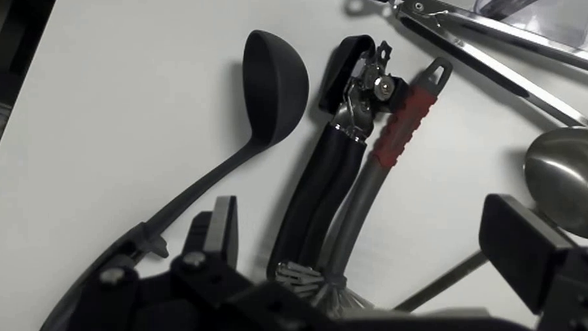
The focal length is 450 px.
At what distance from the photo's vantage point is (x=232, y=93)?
382mm

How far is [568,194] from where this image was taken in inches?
14.31

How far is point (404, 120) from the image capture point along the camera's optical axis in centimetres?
37.2

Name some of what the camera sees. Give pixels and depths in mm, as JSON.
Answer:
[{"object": "black-handled can opener", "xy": [319, 187], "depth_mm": 347}, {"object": "black ladle", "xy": [272, 88], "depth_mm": 307}, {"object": "red-gripped brush", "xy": [397, 135], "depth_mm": 372}]

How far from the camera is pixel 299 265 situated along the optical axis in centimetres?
34.6

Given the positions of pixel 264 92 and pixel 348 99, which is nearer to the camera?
pixel 264 92

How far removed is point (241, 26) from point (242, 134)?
9.4 centimetres

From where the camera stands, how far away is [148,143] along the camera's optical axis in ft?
1.240

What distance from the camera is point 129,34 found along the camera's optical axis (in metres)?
0.384

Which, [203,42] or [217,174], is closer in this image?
[217,174]

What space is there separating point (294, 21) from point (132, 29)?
0.466 feet

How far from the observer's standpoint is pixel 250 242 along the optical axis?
0.375 m

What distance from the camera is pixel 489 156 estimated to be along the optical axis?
0.386 metres

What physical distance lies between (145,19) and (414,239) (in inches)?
11.74

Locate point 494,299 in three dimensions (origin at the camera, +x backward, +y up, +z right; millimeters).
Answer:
(-379, -110, 164)

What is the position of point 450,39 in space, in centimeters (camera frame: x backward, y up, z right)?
(-37.4, 10.4, 12.8)

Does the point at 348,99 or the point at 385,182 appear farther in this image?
the point at 385,182

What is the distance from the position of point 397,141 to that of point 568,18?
17.2 centimetres
